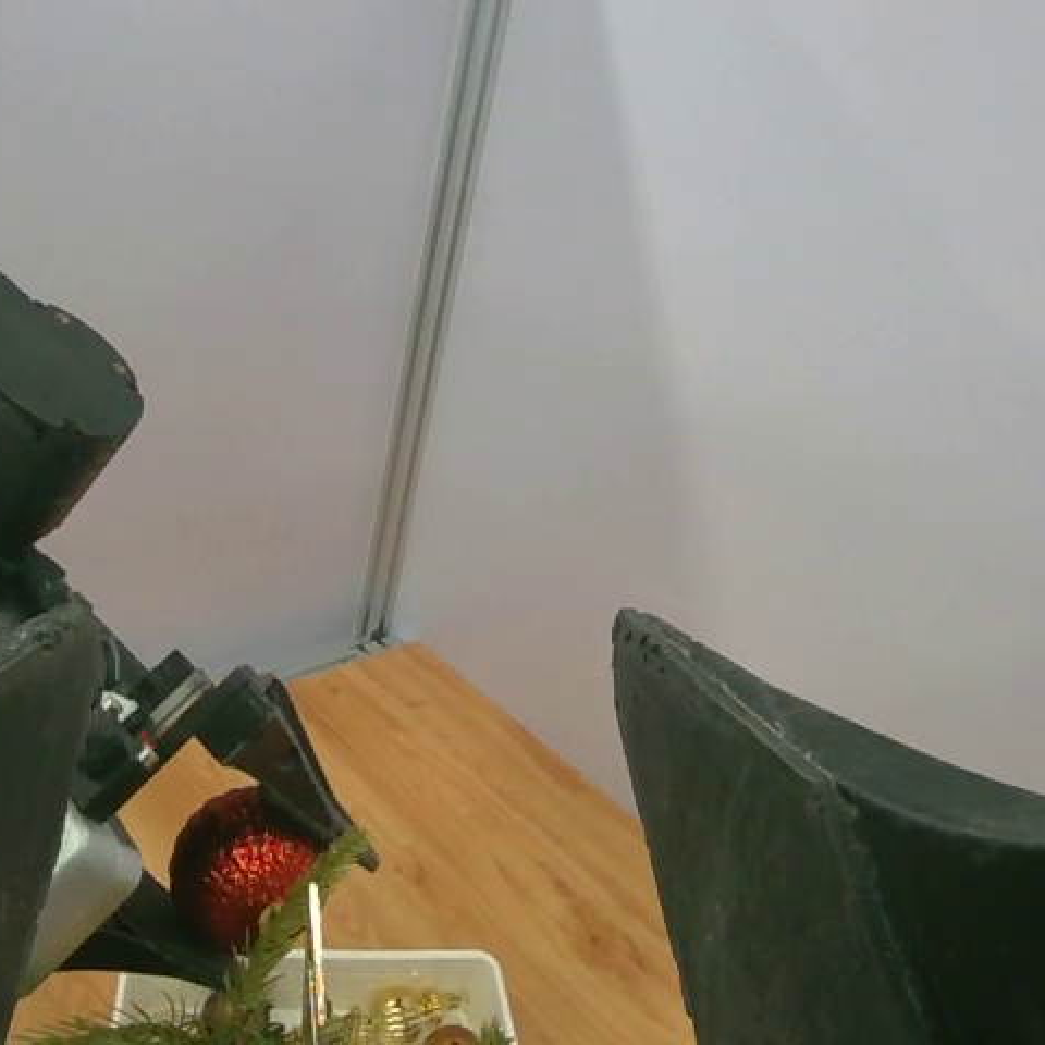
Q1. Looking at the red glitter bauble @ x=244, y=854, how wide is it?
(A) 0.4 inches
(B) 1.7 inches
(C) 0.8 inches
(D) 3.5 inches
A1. B

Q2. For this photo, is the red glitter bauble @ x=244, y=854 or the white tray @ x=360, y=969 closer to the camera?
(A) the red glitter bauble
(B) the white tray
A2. A

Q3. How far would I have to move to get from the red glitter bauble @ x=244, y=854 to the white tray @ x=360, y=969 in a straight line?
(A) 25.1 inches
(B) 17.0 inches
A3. B

